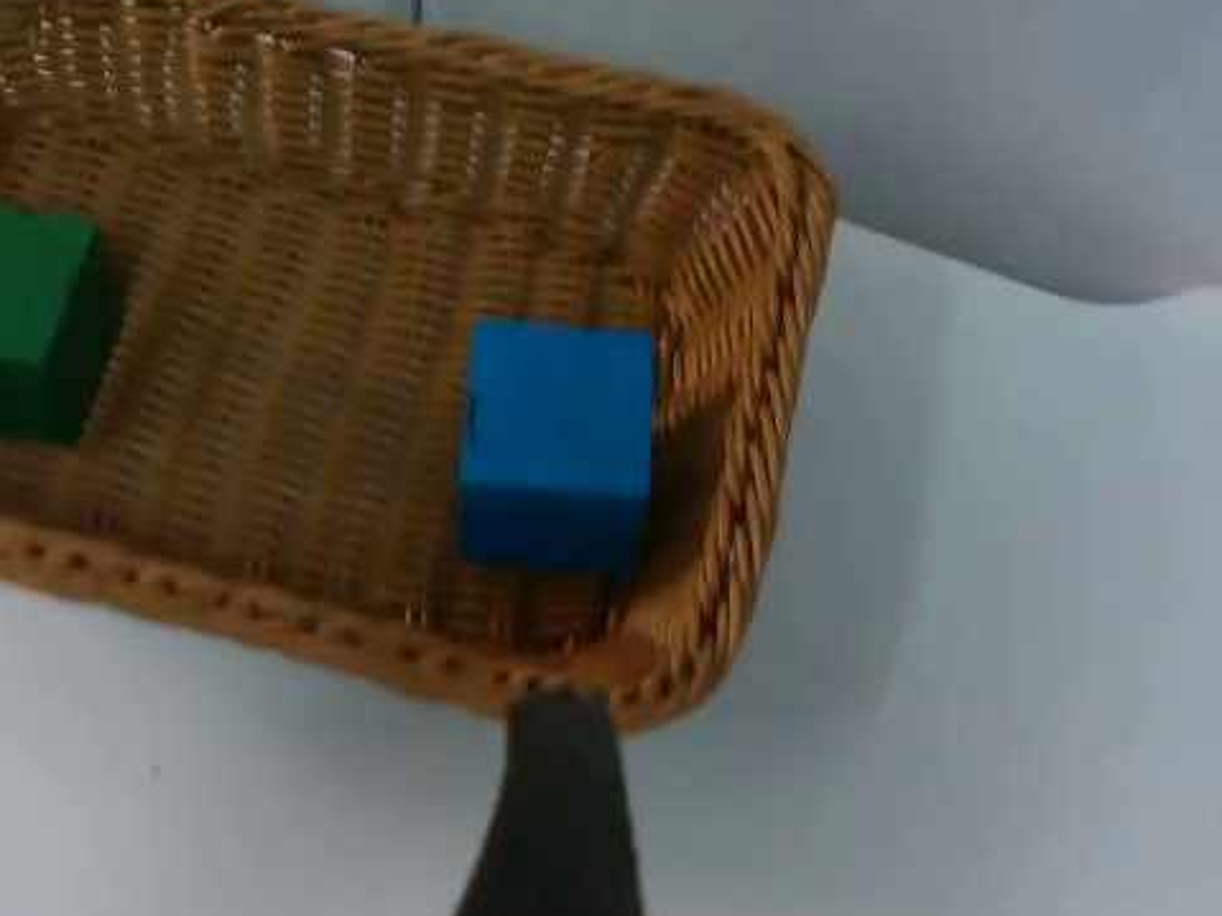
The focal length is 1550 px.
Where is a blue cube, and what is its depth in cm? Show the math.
Location: (562, 399)
Edges: (547, 570), (567, 326)
Size in the image = sqrt((567 - 547)^2 + (570 - 326)^2) = 245 px
Physical size: about 6.9 cm
Distance = focal length * physical size / size in the image = 1550 * 6.9 / 245 = 43.7 cm
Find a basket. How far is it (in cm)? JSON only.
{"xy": [317, 190], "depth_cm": 49.8}
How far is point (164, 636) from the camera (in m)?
0.441
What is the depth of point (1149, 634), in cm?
44.4
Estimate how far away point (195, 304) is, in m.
0.478
